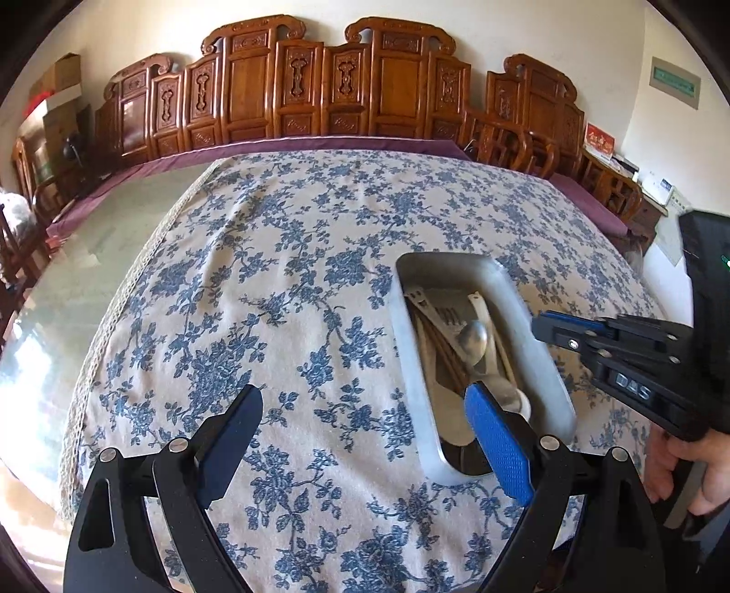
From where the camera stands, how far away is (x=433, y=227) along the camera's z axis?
40.4cm

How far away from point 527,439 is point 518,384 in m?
0.19

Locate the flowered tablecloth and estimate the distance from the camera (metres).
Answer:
[274, 297], 0.294 metres

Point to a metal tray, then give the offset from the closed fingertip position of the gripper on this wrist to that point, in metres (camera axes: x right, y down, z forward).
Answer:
(523,339), offset (0.153, -0.007, 0.108)

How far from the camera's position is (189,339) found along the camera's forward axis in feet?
0.81

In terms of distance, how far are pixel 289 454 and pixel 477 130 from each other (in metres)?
1.33

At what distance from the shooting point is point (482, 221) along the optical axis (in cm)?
43.2

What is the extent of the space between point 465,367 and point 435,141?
1.25 m

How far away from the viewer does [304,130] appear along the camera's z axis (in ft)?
3.56

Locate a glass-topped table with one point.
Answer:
(91,274)

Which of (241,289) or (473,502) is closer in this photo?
(473,502)

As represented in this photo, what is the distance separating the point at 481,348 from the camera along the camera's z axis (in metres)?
0.24

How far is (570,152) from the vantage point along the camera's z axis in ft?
3.69

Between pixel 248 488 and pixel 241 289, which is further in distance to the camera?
pixel 241 289

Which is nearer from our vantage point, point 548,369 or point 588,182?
point 548,369

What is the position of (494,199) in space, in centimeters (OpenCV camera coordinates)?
(27.4, -23.4, 51.2)

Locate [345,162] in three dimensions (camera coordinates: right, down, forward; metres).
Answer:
(-0.042, -0.329, 0.561)

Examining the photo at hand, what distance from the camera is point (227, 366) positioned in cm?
23.5

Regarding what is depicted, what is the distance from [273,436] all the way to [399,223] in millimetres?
331

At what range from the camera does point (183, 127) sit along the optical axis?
96.2 cm

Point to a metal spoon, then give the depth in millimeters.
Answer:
(475, 340), 245 millimeters
